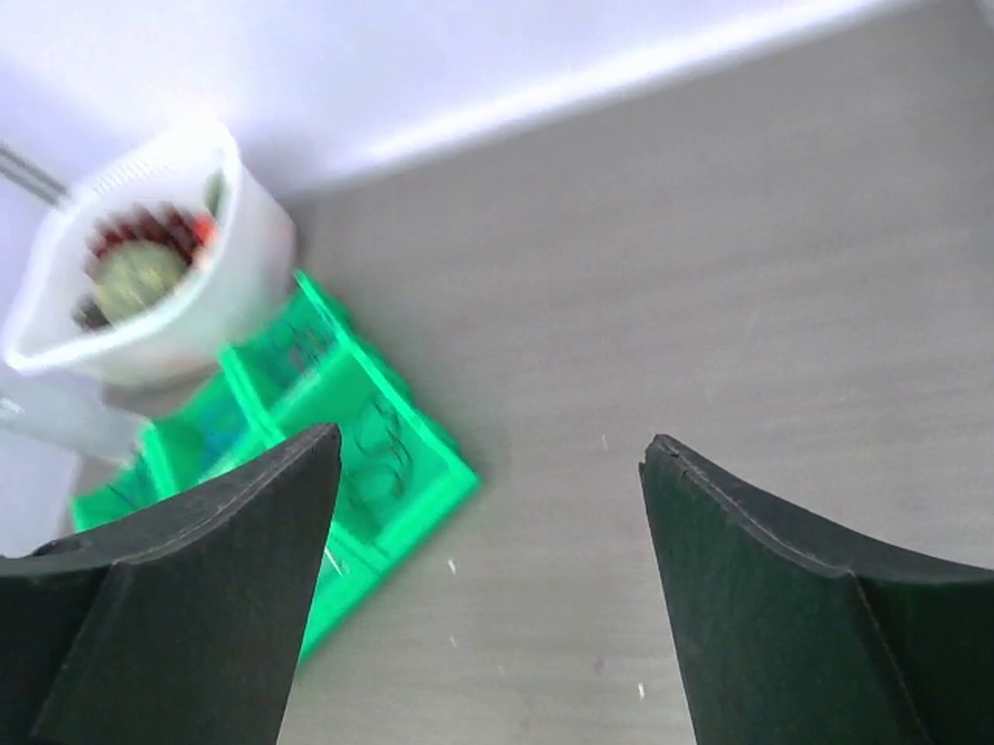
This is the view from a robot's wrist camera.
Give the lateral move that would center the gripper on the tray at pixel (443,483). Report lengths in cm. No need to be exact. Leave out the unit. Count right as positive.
-5
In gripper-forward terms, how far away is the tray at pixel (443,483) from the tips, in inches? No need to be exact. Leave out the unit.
7
